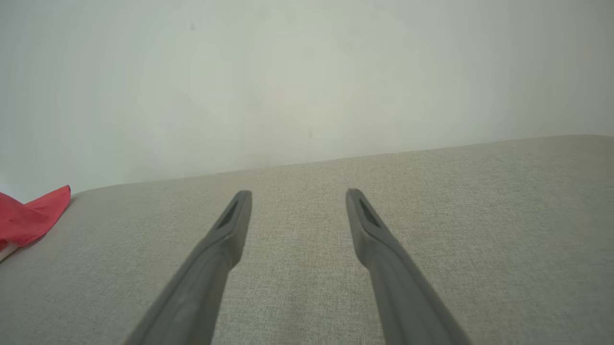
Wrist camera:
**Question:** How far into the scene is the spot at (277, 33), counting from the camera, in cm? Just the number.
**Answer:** 42.9

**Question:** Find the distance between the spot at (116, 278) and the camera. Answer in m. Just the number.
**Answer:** 0.216

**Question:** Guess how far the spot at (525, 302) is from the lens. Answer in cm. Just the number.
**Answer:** 13.7

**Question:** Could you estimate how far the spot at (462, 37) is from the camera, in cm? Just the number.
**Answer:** 39.1

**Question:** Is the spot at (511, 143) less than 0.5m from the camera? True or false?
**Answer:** True.

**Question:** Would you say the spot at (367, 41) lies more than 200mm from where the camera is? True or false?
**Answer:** True.

